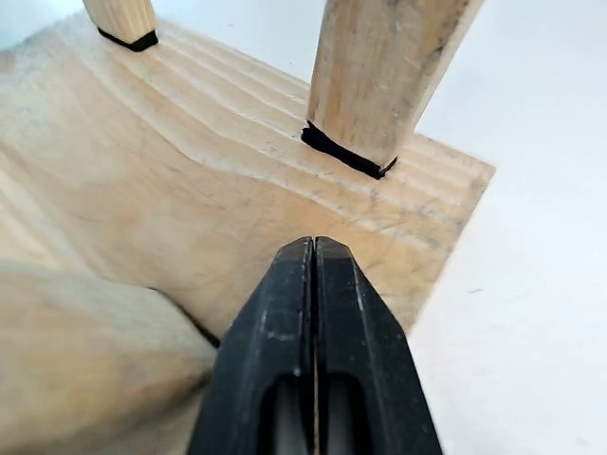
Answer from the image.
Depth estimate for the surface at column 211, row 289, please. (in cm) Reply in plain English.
9.8 centimetres, roughly.
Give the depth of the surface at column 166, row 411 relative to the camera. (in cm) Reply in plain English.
Somewhere near 6.7 centimetres.
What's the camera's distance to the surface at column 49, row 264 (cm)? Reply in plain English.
It's roughly 10.1 centimetres from the lens.
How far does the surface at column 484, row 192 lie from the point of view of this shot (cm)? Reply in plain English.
Roughly 11.7 centimetres.
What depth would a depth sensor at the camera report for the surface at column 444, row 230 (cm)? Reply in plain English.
10.9 centimetres from the camera.
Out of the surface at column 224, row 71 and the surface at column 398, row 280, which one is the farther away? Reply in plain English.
the surface at column 224, row 71
